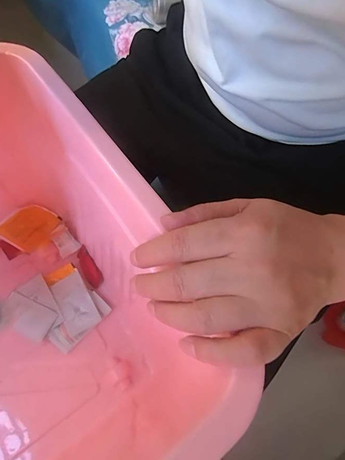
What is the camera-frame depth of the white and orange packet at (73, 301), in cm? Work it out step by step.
Edges: (57, 269), (87, 331)
Actual span across the line of sight ≈ 10.2 cm
Apparent span = √((87 - 57)² + (331 - 269)²) = 69 px
Focal length ≈ 300 px
Distance = focal length · actual span / apparent span = 300 · 10.2 / 69 = 44.3 cm
